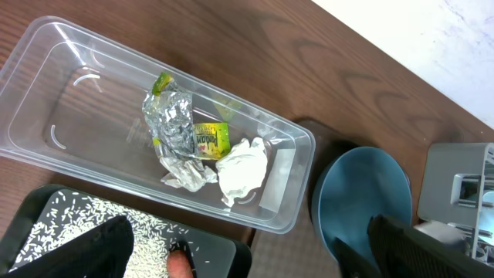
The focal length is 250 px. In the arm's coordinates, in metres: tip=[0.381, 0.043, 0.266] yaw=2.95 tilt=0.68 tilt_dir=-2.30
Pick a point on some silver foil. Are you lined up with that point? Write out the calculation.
Silver foil: at (167, 107)
Going straight down, the gripper lands at: (172, 185)
Offset right in the image ≈ -0.017 m
Offset up in the image ≈ 0.087 m
Image right, in the arm's axes = (cos(yaw), sin(yaw)) = (cos(2.95), sin(2.95)) = (-0.982, 0.190)
Image up, in the arm's axes = (-sin(yaw), cos(yaw)) = (-0.190, -0.982)
Move = offset right × image right + offset up × image up = -0.017 × (-0.982, 0.190) + 0.087 × (-0.190, -0.982) = (0.000, -0.089) m
New position = tip + move = (0.381, 0.043) + (0.000, -0.089) = (0.381, -0.046) m
Length of the move = √(0.000² + (-0.089)²) = 0.089 m
Lined up (within 0.02 m)? 0.089 ≥ 0.02, so no
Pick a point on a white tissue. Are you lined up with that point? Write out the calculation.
White tissue: at (241, 167)
Going straight down, the gripper lands at: (172, 185)
Offset right in the image ≈ 0.090 m
Offset up in the image ≈ 0.026 m
Image right, in the arm's axes = (cos(yaw), sin(yaw)) = (cos(2.95), sin(2.95)) = (-0.982, 0.190)
Image up, in the arm's axes = (-sin(yaw), cos(yaw)) = (-0.190, -0.982)
Move = offset right × image right + offset up × image up = 0.090 × (-0.982, 0.190) + 0.026 × (-0.190, -0.982) = (-0.093, -0.008) m
New position = tip + move = (0.381, 0.043) + (-0.093, -0.008) = (0.288, 0.035) m
Length of the move = √((-0.093)² + (-0.008)²) = 0.093 m
Lined up (within 0.02 m)? 0.093 ≥ 0.02, so no
